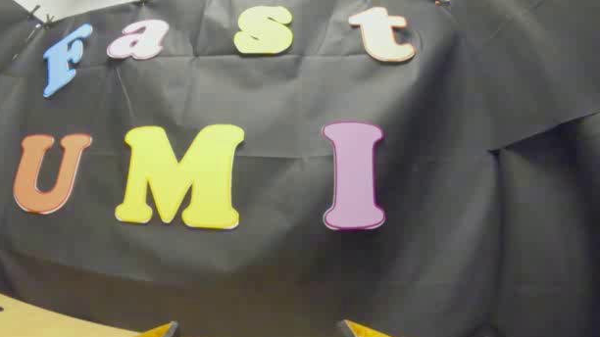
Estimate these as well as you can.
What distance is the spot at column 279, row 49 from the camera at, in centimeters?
96.4 centimeters.
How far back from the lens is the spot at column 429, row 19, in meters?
1.025 meters.
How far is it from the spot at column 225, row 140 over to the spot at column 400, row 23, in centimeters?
81.8 centimeters.
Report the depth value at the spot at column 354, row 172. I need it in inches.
29.9 inches.
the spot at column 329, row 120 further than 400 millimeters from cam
Yes.
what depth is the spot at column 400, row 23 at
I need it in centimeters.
101.5 centimeters.
